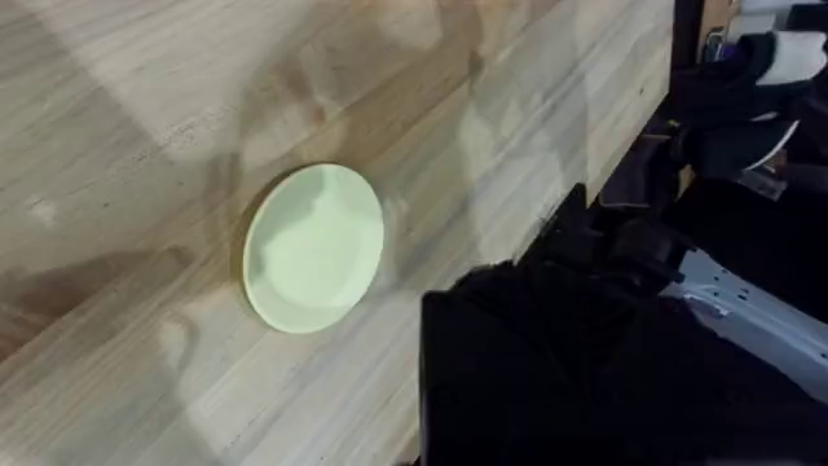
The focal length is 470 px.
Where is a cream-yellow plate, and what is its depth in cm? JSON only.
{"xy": [317, 228], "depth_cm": 31.3}
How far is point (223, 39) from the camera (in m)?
0.241
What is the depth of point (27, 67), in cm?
18.7
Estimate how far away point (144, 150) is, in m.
0.226
